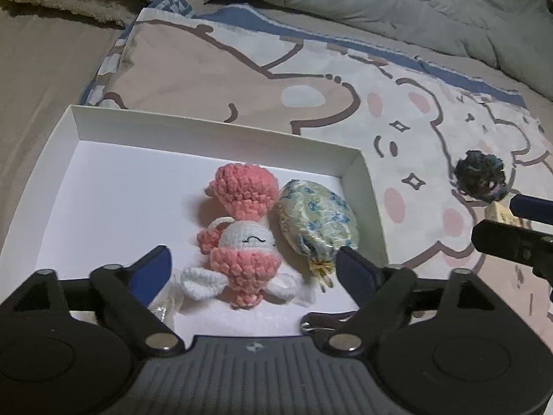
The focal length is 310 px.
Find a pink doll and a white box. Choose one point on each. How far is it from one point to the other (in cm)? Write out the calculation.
Pink doll: at (246, 263), depth: about 22.0 cm
White box: at (116, 186), depth: about 28.2 cm
Gap across the image: about 13.8 cm
Depth gap = 28.2 - 22.0 = 6.2 cm
Distance = sqrt(gap across the image^2 + depth gap^2) = sqrt(13.8^2 + 6.2^2) = 15.1 cm
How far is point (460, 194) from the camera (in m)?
0.372
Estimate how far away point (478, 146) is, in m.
0.451
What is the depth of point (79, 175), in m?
0.278
